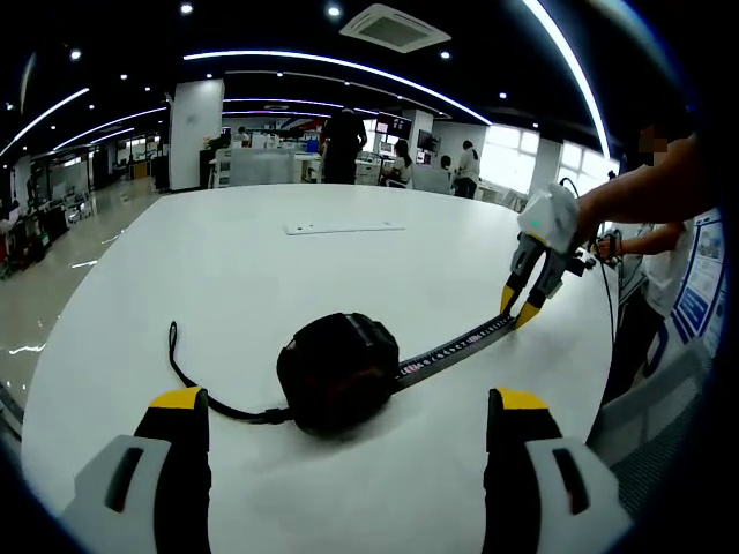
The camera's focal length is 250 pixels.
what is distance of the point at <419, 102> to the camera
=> about 500.7 centimeters
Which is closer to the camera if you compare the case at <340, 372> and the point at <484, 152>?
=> the case at <340, 372>
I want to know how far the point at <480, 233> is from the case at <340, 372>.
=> about 76.8 centimeters
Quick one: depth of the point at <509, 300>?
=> about 30.5 centimeters
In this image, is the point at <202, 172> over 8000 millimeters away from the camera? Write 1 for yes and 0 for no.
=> 0
